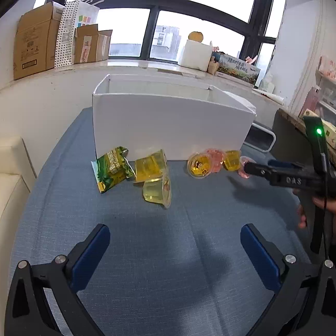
Would you say the green snack packet near (112, 168) or the blue table near (179, 258) is farther from the camera?
Options: the blue table | the green snack packet
the green snack packet

How far would I have to move to get from the blue table near (179, 258) to the green snack packet near (112, 168) in a straight line?
Options: 14.7 centimeters | 22.2 centimeters
14.7 centimeters

Ranking the white box near (171, 129) and the spot at (226, 173) by distance from the camera, which comes out farther?
Options: the white box near (171, 129) | the spot at (226, 173)
the spot at (226, 173)

Of the spot at (132, 82) and the spot at (144, 131), which lies nearer to the camera?
Options: the spot at (144, 131) | the spot at (132, 82)
the spot at (144, 131)

The spot at (242, 62) and the spot at (155, 105): which is further from the camera?
Options: the spot at (155, 105) | the spot at (242, 62)
the spot at (242, 62)

